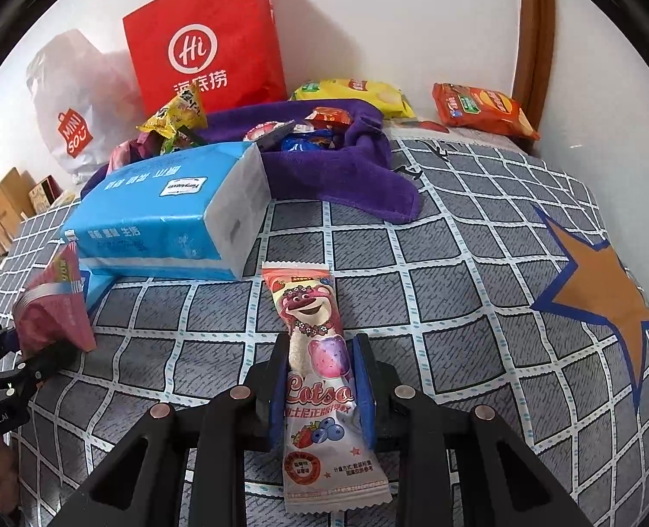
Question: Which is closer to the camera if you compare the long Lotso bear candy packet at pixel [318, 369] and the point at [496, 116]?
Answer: the long Lotso bear candy packet at pixel [318, 369]

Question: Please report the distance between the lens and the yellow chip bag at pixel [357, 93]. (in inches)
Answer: 13.1 in

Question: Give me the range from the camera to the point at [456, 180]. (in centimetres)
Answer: 21.1 cm

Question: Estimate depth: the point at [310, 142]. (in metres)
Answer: 0.228 m

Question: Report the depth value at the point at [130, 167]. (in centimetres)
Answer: 16.0 cm

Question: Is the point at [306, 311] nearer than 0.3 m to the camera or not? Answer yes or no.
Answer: yes

